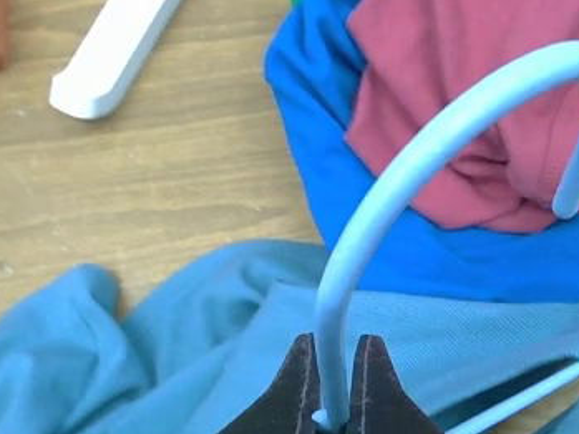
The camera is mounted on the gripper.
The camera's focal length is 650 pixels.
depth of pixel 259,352 around 30.6 centimetres
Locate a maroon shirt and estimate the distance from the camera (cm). 564,15, 28.3 centimetres
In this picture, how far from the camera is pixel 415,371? around 26.7 centimetres
